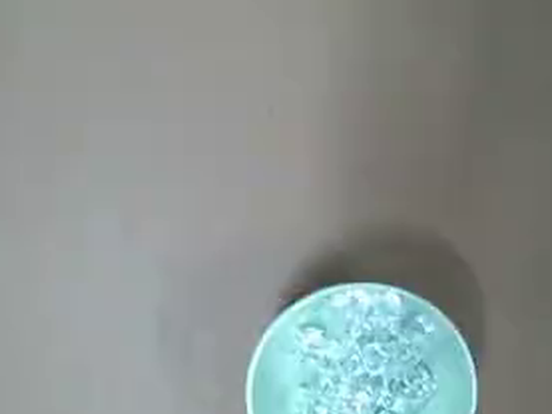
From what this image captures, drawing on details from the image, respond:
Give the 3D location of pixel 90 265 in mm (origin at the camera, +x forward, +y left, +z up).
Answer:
(492, 116, -38)

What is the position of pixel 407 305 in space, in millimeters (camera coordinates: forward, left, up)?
(458, -79, -59)

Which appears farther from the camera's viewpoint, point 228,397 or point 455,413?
point 228,397

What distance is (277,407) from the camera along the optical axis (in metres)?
0.47

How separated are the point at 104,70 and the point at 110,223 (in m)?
0.09

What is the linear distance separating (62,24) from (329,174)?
18.2cm

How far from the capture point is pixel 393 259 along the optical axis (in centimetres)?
48.3

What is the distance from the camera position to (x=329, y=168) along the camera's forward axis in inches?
18.89

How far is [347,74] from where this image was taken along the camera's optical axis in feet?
1.56

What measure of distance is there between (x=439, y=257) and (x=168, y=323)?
0.18 metres

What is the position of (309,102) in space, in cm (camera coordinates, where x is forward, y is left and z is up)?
(47.7, -2.1, 6.2)

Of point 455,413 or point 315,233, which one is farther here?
point 315,233

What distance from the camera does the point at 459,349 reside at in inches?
17.61

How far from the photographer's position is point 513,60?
0.47 meters

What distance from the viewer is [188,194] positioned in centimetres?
48.5

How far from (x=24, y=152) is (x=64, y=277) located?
8.1 centimetres

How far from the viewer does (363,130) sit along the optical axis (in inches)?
18.79

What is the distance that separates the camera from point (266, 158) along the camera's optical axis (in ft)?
1.58

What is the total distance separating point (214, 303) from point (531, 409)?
217 millimetres

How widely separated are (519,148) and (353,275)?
128 mm
